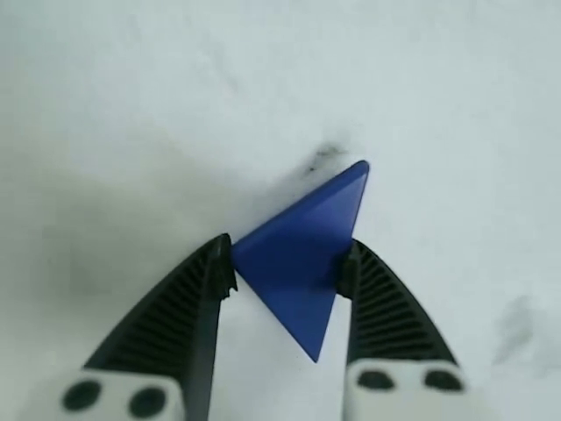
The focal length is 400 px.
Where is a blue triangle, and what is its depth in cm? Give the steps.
Pixel: (289, 258)
Edge pixels: (248, 235), (338, 261)
Size in the image = sqrt((338 - 248)^2 + (261 - 235)^2) = 94 px
Physical size: about 3.2 cm
Distance from the camera = focal length * physical size / size in the image = 400 * 3.2 / 94 = 13.6 cm
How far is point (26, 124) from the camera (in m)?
0.117
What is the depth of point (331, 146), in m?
0.134
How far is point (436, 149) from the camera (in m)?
0.142
